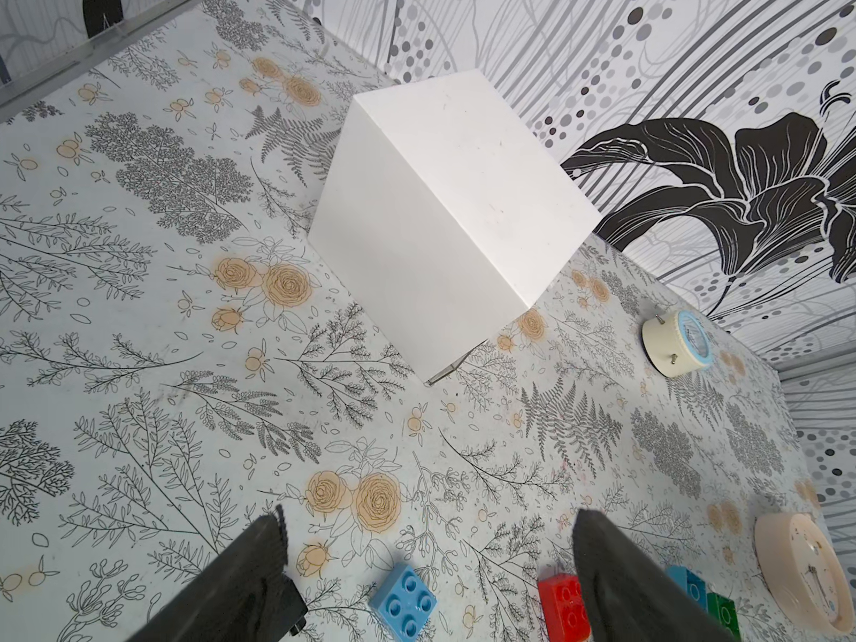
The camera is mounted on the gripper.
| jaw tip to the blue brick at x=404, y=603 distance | 193 mm |
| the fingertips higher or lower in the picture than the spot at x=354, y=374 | lower |
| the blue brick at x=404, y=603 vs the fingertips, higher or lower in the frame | lower |
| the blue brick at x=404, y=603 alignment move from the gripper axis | 13 mm to the left / 177 mm down |
